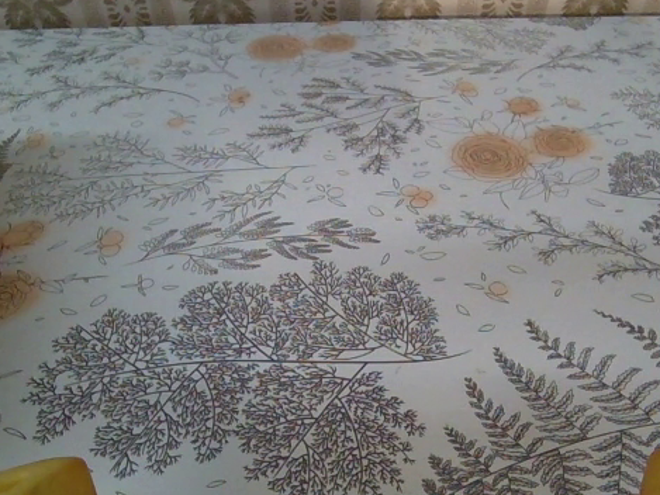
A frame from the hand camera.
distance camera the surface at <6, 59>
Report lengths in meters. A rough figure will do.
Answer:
0.40 m
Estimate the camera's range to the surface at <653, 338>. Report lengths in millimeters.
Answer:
203 mm
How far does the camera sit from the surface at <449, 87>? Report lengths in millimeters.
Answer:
342 mm
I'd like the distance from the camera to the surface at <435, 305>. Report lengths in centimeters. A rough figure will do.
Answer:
22 cm
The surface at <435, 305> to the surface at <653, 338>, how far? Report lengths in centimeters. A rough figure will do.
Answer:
8 cm
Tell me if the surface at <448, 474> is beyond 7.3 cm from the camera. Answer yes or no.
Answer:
yes
